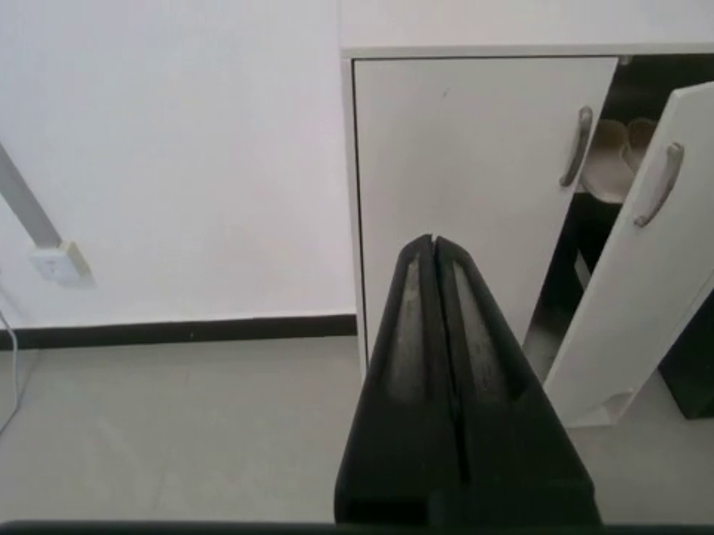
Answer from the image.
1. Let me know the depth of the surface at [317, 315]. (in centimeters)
about 103.4 centimeters
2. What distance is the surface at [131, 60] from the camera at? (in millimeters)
about 675 millimeters
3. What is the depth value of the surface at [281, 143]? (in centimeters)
about 75.5 centimeters
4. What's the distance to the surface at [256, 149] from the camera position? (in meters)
about 0.763 meters
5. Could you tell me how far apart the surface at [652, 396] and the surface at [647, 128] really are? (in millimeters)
about 602 millimeters
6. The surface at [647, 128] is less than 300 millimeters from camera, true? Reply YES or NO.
NO
